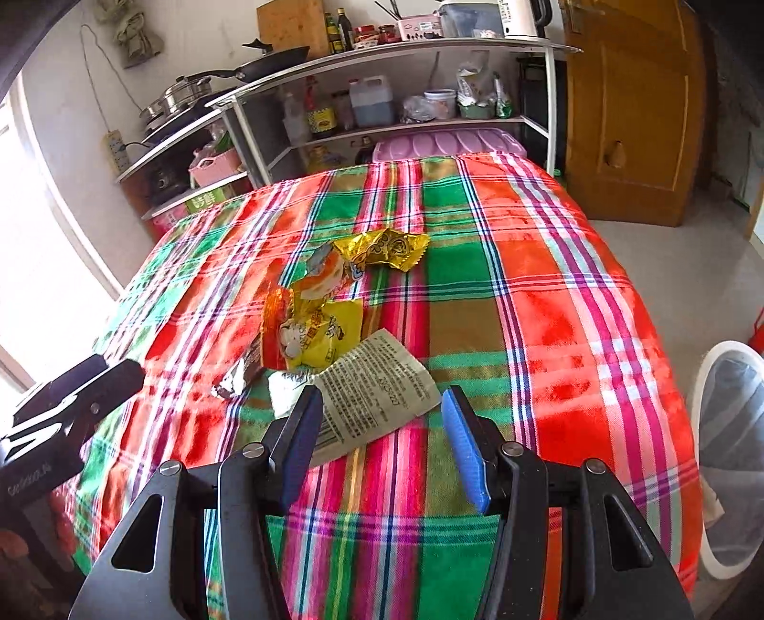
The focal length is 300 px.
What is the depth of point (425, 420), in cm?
13.4
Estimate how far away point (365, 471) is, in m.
0.12
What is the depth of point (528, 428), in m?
0.12
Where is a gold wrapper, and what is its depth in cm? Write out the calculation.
Pixel: (386, 246)
Opposite edges: (379, 263), (381, 229)
Span in the image = sqrt((381 - 379)^2 + (263 - 229)^2) = 34 px
Real span: about 2.4 cm
Distance from the camera = focal length * real span / span in the image = 300 * 2.4 / 34 = 21.2 cm
